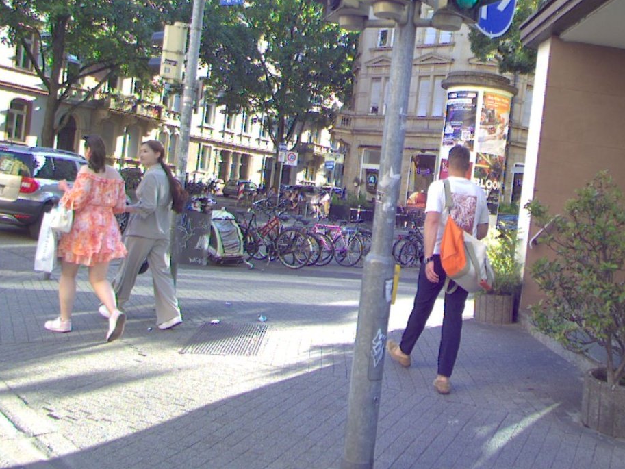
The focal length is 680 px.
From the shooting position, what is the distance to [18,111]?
3974 centimetres

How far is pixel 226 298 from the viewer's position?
859 cm

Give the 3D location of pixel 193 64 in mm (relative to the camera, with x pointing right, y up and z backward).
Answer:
(-1222, 1708, -7190)

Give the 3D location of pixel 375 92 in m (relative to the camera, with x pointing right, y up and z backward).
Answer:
(3.55, 7.59, -37.24)

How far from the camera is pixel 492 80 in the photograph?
44.7 ft

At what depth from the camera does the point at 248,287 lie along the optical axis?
957 cm

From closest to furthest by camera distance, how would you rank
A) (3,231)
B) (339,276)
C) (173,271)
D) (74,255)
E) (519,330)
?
(74,255) → (173,271) → (519,330) → (339,276) → (3,231)

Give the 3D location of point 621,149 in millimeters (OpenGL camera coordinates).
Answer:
(3469, 910, -7202)

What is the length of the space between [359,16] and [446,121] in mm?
30910

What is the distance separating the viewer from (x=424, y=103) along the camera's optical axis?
3462 centimetres

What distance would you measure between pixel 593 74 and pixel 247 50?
28.1 meters

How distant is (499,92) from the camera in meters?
13.6

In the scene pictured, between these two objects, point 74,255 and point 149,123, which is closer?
point 74,255

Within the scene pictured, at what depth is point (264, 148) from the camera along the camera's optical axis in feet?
195

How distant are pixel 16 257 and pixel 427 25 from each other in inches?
371

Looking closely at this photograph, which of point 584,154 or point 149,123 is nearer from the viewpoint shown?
point 584,154

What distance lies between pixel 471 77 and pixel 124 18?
15759mm

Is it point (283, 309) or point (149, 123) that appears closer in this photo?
point (283, 309)

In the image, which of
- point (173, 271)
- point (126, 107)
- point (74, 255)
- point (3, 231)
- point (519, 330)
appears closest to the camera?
point (74, 255)

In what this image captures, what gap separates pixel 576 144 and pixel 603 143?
12.4 inches

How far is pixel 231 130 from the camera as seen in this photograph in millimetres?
55575

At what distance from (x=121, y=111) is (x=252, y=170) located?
16426mm

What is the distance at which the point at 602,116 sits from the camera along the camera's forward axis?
7.18 meters
